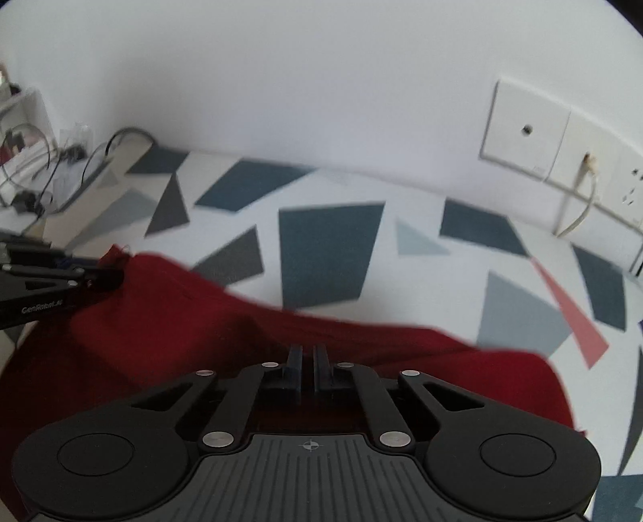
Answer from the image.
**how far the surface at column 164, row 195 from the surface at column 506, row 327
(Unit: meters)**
That's roughly 0.410 m.

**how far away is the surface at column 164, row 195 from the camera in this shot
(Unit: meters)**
The camera is 0.352 m from the surface at column 164, row 195.

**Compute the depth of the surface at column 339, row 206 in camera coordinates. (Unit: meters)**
Estimated at 0.318 m.

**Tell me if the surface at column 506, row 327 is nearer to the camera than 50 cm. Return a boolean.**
True

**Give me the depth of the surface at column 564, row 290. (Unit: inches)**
Close to 9.4 in.

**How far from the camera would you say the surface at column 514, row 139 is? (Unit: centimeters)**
26.5 cm or so.

